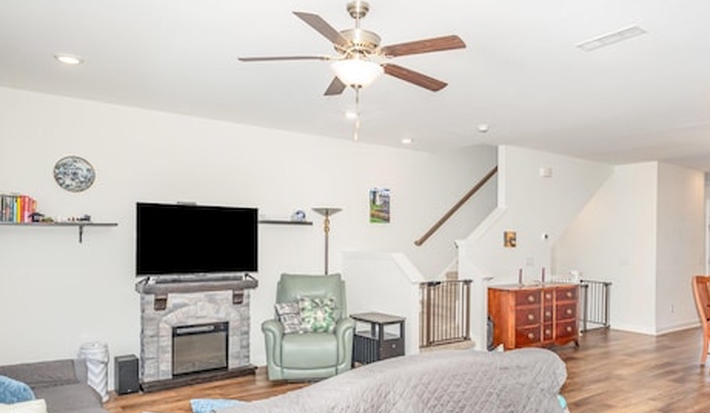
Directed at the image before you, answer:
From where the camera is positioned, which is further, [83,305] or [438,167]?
[438,167]

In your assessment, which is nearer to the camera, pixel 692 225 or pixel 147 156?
pixel 147 156

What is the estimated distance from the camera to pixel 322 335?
5.29m

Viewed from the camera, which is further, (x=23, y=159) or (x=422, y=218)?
(x=422, y=218)

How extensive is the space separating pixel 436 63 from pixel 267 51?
45.4 inches

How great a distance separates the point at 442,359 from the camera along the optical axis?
2556 mm

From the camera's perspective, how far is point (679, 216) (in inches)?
334

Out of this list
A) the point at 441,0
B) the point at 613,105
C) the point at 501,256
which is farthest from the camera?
the point at 501,256

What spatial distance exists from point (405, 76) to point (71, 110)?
3.51 metres

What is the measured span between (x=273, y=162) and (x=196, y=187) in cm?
92

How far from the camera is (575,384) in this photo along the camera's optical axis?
519cm

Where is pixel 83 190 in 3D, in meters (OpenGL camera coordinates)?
(-2.47, 0.15, -5.07)

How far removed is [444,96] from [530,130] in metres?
1.82

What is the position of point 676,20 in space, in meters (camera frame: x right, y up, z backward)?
(1.76, 1.01, -2.83)

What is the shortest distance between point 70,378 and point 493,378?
9.09ft

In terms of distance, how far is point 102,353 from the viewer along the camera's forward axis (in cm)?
482

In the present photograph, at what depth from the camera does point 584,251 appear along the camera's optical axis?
29.7ft

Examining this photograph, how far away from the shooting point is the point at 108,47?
358cm

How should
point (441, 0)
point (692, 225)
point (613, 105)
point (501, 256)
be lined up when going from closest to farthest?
1. point (441, 0)
2. point (613, 105)
3. point (501, 256)
4. point (692, 225)

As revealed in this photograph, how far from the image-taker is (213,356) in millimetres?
5430

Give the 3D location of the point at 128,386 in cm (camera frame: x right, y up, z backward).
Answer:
(-202, -161, -495)

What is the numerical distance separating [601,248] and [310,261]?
207 inches

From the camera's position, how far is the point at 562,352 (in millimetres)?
6748
